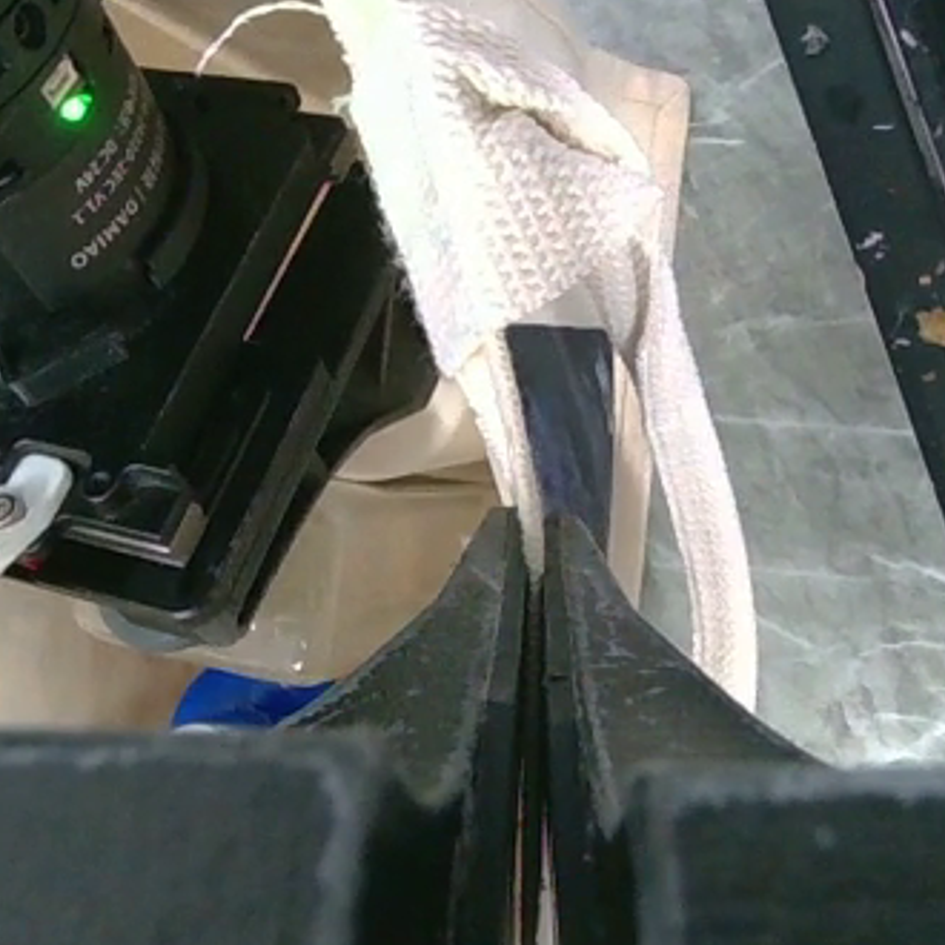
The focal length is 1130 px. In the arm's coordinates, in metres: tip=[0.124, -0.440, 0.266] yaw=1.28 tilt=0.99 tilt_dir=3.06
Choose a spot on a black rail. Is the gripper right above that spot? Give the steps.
Black rail: pixel (897, 250)
Spot straight below the gripper: (784, 515)
Offset right in the picture ≈ 0.039 m
Offset up in the picture ≈ 0.092 m
Picture right, in the arm's axes = (cos(yaw), sin(yaw)) = (cos(1.28), sin(1.28)) = (0.287, 0.958)
Picture up, in the arm's axes = (-sin(yaw), cos(yaw)) = (-0.958, 0.287)
Move = offset right · picture right + offset up · picture up = 0.039 · (0.287, 0.958) + 0.092 · (-0.958, 0.287) = (-0.077, 0.064) m
New position = tip + move = (0.124, -0.440) + (-0.077, 0.064) = (0.047, -0.376) m
Length of the move = √((-0.077)² + 0.064²) = 0.100 m
Lined up (within 0.02 m)? 0.100 ≥ 0.02, so no
